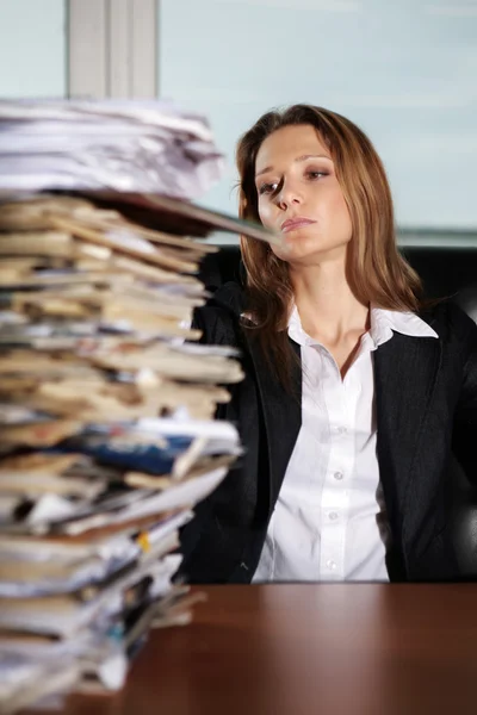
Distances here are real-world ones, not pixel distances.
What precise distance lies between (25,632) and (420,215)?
1901 millimetres

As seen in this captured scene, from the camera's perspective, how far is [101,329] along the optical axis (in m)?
0.61

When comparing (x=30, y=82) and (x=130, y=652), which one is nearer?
(x=130, y=652)

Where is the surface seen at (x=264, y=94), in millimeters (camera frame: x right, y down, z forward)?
(63, -649, 2262)

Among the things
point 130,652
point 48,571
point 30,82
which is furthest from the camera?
point 30,82

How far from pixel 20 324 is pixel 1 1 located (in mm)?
1938

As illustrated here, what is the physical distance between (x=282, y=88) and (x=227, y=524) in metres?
1.16

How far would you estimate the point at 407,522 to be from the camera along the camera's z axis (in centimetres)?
159

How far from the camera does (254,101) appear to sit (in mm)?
2256

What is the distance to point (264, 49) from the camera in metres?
2.28

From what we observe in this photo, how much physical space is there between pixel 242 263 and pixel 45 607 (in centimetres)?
136

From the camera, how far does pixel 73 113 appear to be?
0.62 meters

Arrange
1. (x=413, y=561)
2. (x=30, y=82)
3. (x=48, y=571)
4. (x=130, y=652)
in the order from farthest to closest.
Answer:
1. (x=30, y=82)
2. (x=413, y=561)
3. (x=130, y=652)
4. (x=48, y=571)

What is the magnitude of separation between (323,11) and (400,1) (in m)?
0.20

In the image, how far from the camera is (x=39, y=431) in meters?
0.57

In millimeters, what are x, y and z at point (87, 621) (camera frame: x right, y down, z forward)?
(-96, 168, 584)

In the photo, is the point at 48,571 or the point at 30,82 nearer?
the point at 48,571

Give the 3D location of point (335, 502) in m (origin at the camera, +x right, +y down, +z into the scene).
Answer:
(0.17, 0.26, 1.63)

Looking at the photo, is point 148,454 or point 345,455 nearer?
point 148,454

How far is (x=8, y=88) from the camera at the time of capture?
2234mm

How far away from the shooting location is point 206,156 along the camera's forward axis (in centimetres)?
72

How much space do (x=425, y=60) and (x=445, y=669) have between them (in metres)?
1.94

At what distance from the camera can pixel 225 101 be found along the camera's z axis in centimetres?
226
